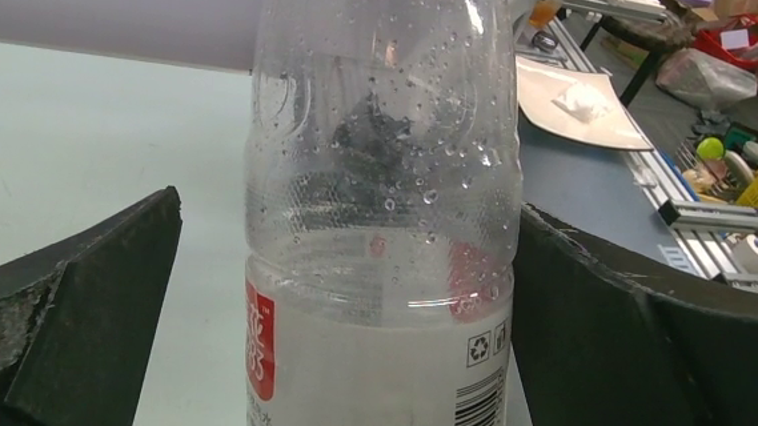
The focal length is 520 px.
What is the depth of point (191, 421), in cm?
42.3
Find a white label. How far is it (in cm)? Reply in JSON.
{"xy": [339, 389], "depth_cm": 8.5}
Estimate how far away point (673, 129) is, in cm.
261.1
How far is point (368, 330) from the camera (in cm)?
8.3
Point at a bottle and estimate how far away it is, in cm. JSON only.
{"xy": [382, 173], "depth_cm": 8.7}
